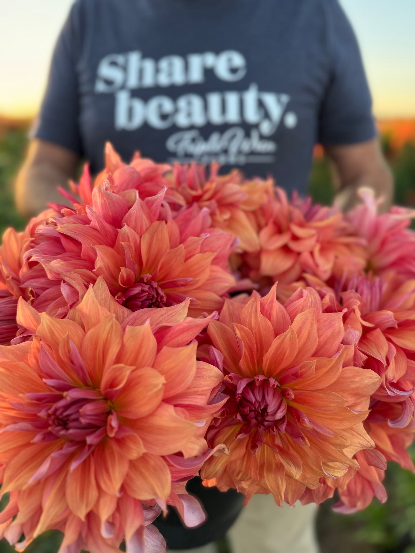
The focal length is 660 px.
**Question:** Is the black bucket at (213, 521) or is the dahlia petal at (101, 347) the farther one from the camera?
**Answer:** the black bucket

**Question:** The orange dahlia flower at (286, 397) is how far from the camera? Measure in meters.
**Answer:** around 0.645 m

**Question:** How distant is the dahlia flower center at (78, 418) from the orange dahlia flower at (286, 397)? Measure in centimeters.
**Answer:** around 20.0 cm

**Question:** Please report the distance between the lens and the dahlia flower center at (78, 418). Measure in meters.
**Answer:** around 0.587 m

